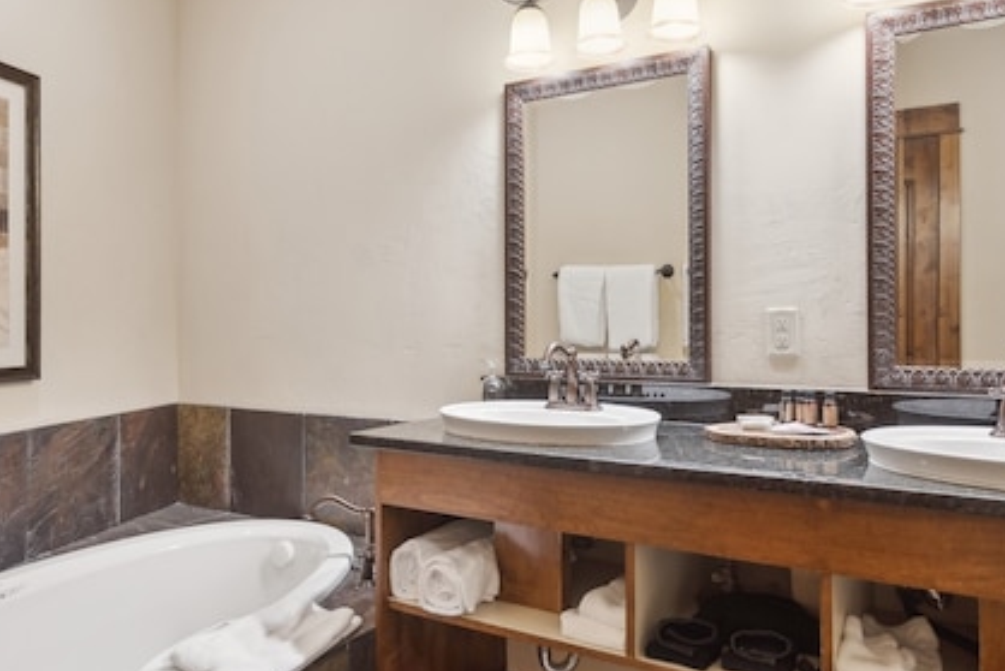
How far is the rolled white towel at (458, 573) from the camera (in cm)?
151.3
